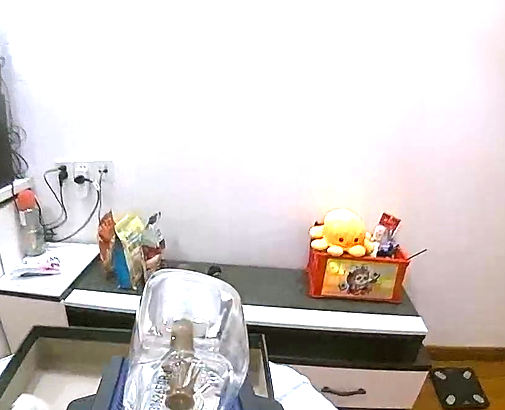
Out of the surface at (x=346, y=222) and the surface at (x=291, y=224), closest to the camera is the surface at (x=346, y=222).
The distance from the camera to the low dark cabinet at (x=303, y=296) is 48 in.
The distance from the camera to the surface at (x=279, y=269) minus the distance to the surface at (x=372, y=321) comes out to 12 in.
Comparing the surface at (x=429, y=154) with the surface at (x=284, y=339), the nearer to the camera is the surface at (x=284, y=339).
